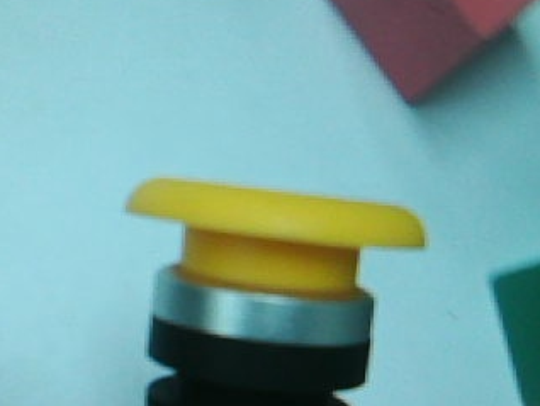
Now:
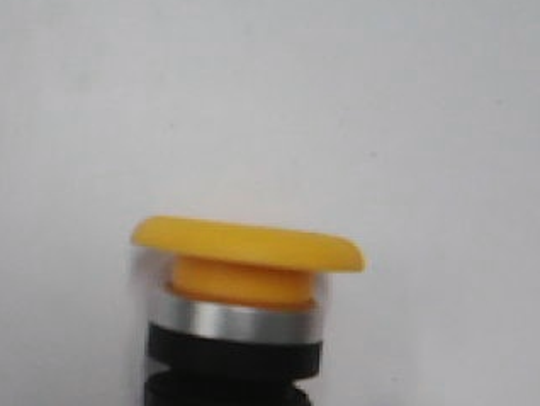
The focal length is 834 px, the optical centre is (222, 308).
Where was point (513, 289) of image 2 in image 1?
[158, 122]
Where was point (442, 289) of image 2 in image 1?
[119, 132]
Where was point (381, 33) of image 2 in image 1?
[40, 10]
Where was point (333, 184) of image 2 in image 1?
[41, 92]
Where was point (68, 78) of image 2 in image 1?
out of view
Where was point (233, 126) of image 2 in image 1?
out of view
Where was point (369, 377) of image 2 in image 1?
[95, 188]
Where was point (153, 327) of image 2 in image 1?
moved
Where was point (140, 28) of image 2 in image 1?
out of view
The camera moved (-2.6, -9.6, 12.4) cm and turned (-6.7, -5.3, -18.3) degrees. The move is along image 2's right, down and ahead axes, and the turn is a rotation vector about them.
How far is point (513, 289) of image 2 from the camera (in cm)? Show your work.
Match in image 1: (158, 122)
Lens distortion: small
Corrected for the turn = (158, 122) rotated by (6.7, 5.3, 18.3) degrees = (313, 19)
Disparity in y = 19 - 289 = -270 px
Pixels from centre = 19 - 308 = -289 px
Depth = (focal length * move down - pixels from centre * move ahead) / disparity = (834 * (-9.6) - (-289) * 12.4) / (-270) = (-8006.4 - (-3583.6)) / (-270) = -4422.8 / (-270) = 16.4 cm
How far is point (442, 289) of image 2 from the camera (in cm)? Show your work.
Match in image 1: (119, 132)
Lens distortion: small
Corrected for the turn = (119, 132) rotated by (6.7, 5.3, 18.3) degrees = (271, 17)
Disparity in y = 17 - 289 = -272 px
Pixels from centre = 17 - 308 = -291 px
Depth = (focal length * move down - pixels from centre * move ahead) / disparity = (834 * (-9.6) - (-291) * 12.4) / (-272) = (-8006.4 - (-3608.4)) / (-272) = -4398 / (-272) = 16.2 cm
